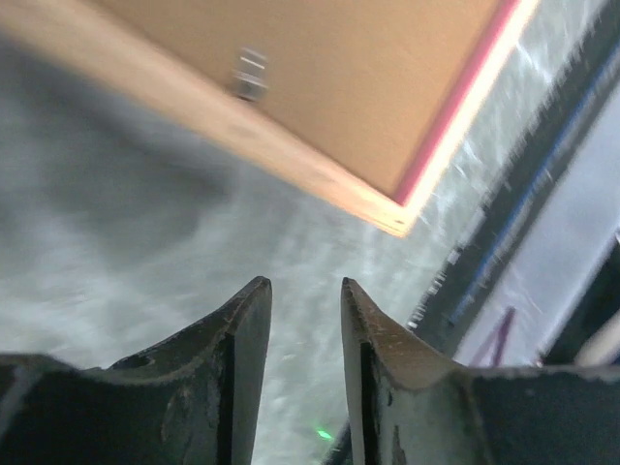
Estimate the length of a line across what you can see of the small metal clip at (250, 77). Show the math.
Physical size ≈ 1.6 cm
Opposite edges: (247, 100), (254, 52)
Size in the image = √((254 − 247)² + (100 − 52)²) = 49 px
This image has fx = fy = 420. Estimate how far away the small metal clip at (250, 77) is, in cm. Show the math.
Distance from the camera = focal length × physical size / size in the image = 420 × 1.6 / 49 = 13.7 cm
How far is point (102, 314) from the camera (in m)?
0.15
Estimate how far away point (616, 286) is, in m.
0.98
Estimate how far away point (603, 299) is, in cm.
95.6
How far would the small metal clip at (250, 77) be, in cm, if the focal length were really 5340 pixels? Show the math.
Distance from the camera = focal length × physical size / size in the image = 5340 × 1.6 / 49 = 174.4 cm
